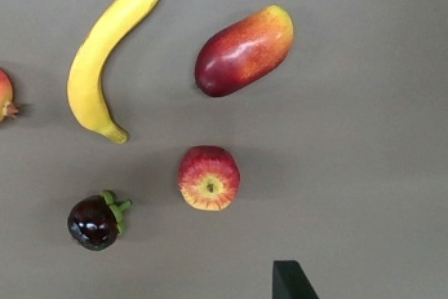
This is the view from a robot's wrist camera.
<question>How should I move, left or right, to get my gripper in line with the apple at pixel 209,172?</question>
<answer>Right.</answer>
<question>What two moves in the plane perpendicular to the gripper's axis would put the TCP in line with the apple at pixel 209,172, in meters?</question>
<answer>0.063 m right, 0.066 m down.</answer>
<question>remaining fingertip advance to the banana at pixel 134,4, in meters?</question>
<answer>0.376 m.</answer>
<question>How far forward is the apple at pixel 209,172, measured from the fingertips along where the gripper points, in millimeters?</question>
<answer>373 mm.</answer>
